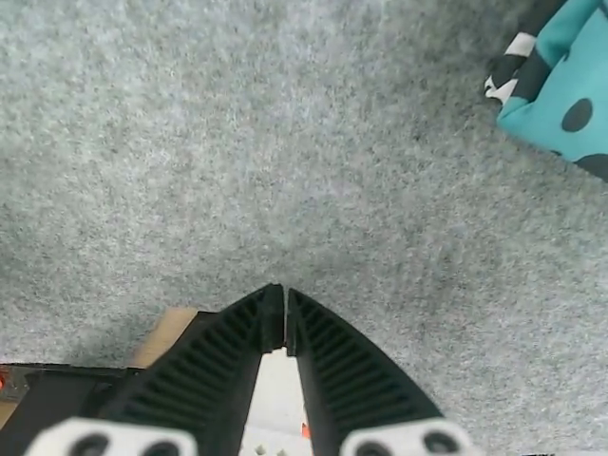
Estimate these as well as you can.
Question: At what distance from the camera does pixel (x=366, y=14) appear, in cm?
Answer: 15.8 centimetres

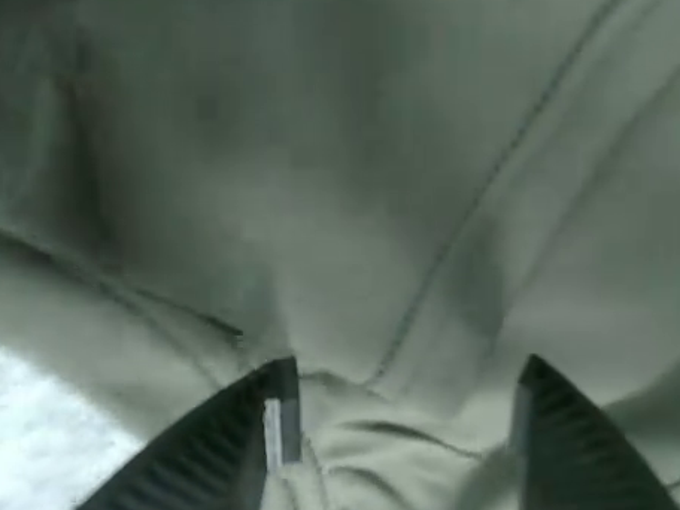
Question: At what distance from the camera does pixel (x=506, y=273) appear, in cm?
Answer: 13.4 centimetres

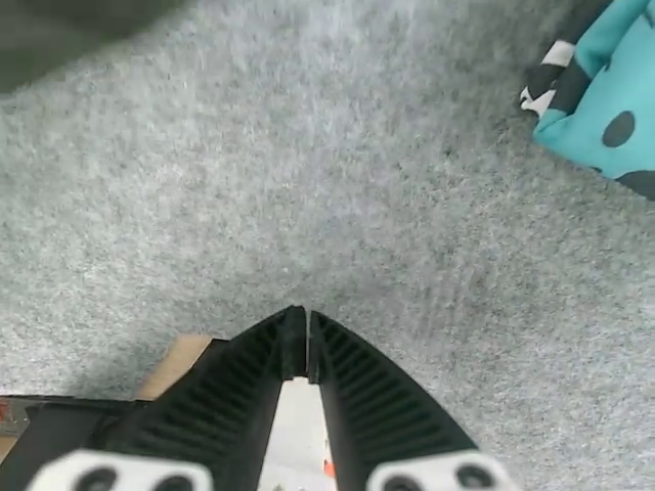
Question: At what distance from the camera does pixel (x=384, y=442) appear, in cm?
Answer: 8.5 centimetres

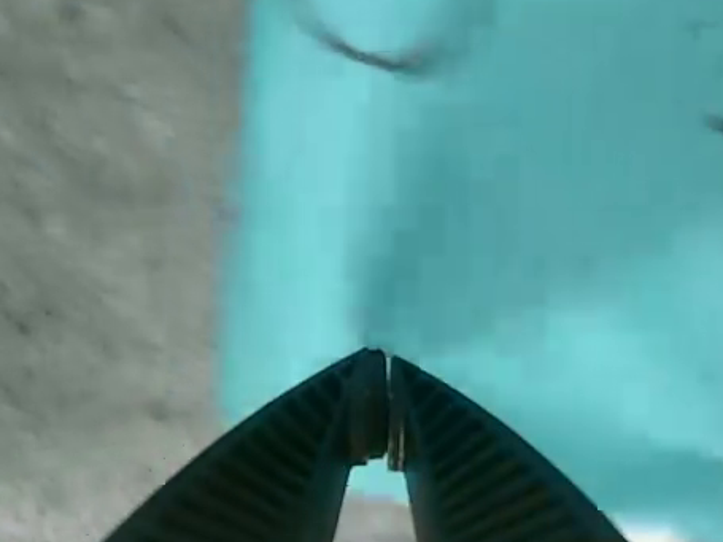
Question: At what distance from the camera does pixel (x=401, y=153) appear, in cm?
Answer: 13.3 centimetres

